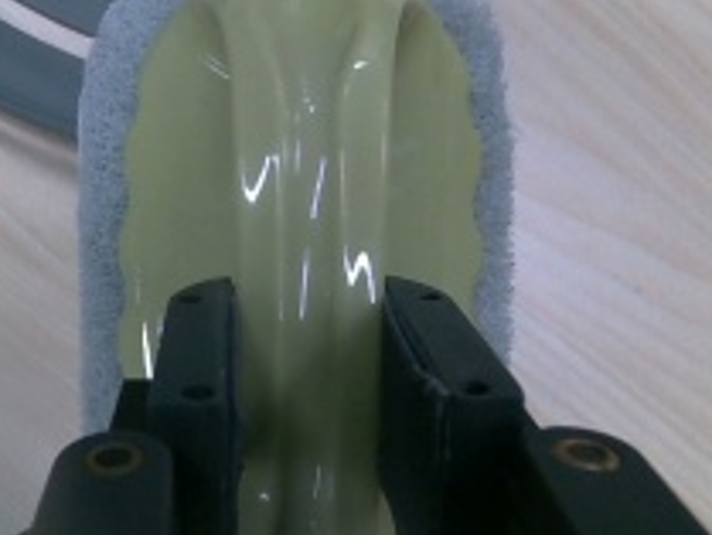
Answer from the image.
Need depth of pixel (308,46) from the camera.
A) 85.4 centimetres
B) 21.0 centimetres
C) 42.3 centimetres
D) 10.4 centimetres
D
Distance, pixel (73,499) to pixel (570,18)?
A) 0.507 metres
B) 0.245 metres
B
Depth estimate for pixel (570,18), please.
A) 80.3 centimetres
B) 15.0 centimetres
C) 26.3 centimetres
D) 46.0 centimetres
C
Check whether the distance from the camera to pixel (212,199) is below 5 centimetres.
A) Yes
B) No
B
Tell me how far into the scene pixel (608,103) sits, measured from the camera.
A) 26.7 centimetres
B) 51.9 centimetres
A
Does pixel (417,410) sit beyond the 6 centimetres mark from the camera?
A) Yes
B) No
A
